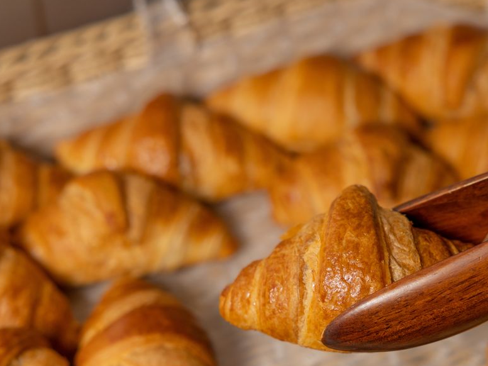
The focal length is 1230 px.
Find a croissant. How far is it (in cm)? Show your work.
Position in the image: (328, 269)
Endpoints: (226, 319), (434, 233)
Apparent size = sqrt((434 - 226)^2 + (319 - 233)^2) = 225 px
Real size: about 9.0 cm
Distance from the camera = focal length * real size / apparent size = 1230 * 9.0 / 225 = 49.2 cm
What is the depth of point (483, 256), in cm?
46.5
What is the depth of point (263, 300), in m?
0.498
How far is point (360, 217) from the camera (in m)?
0.487
